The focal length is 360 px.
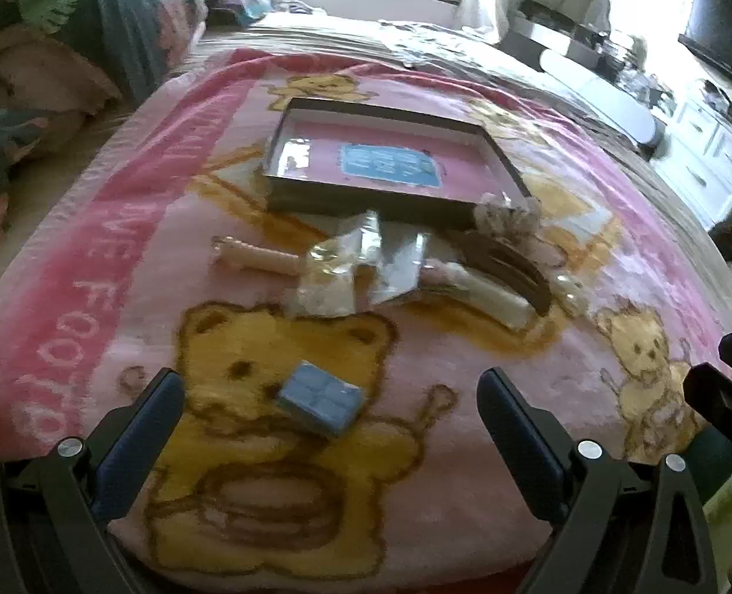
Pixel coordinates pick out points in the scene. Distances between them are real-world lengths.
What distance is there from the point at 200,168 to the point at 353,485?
0.37m

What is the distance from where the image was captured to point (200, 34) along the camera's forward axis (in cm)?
68.4

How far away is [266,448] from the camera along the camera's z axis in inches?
7.70

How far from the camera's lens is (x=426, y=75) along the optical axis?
2.351ft

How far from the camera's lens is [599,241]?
42.1 centimetres

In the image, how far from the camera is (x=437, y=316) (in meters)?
0.28

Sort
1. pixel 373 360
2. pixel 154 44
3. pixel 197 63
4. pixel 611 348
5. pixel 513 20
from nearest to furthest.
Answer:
pixel 373 360 < pixel 611 348 < pixel 154 44 < pixel 197 63 < pixel 513 20

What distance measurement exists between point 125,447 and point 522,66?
5.901 ft

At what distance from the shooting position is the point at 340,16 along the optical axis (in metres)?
2.14

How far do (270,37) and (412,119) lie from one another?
78.3 cm

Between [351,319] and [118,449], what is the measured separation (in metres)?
0.21

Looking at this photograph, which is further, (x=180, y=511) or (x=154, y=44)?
(x=154, y=44)

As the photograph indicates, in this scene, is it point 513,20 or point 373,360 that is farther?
point 513,20

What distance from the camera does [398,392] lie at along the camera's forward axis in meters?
0.23

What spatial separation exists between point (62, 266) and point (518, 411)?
1.166 feet

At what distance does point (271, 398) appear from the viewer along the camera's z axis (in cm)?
21.2

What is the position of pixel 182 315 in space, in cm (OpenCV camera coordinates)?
(-13.4, 1.5, 24.1)

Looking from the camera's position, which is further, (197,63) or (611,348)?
(197,63)

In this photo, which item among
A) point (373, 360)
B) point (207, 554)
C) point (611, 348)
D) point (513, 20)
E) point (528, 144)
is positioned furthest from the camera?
point (513, 20)

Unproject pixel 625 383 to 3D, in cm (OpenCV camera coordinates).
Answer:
(25.0, 8.5, 27.2)

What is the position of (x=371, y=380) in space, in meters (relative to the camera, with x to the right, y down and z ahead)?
(0.004, 0.055, 0.233)

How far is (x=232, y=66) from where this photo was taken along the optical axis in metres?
0.56

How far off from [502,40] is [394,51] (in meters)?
2.00
